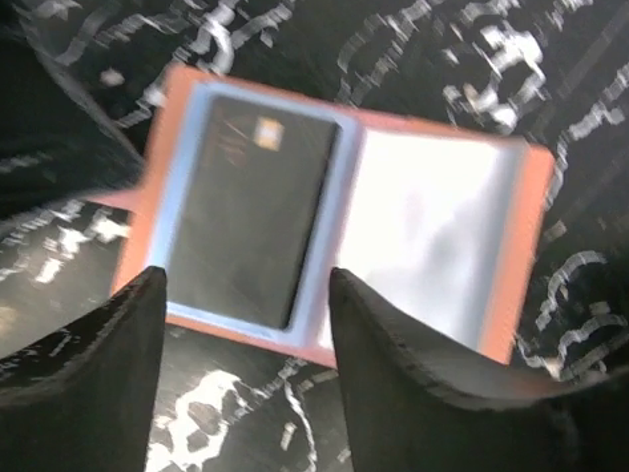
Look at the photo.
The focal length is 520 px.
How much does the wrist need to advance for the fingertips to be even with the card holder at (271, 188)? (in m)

0.063

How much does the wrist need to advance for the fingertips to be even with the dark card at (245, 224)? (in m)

0.051

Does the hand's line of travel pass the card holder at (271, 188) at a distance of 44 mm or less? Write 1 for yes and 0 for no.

1

